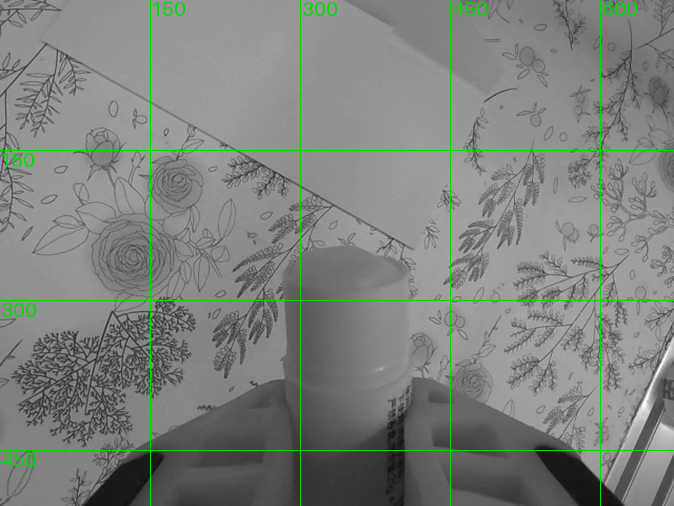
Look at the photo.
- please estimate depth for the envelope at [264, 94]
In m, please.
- 0.224 meters.
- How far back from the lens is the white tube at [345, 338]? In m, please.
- 0.068 meters.
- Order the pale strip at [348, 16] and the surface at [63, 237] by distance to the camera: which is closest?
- The surface at [63, 237].
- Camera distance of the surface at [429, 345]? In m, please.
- 0.237 meters.
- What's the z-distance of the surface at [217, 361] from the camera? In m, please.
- 0.210 meters.
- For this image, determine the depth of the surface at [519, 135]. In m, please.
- 0.260 meters.
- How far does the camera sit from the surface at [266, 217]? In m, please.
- 0.221 meters.
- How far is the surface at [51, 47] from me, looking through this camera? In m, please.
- 0.203 meters.
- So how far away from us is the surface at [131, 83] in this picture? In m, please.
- 0.209 meters.
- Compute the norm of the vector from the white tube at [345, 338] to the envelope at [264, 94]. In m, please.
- 0.191 meters.
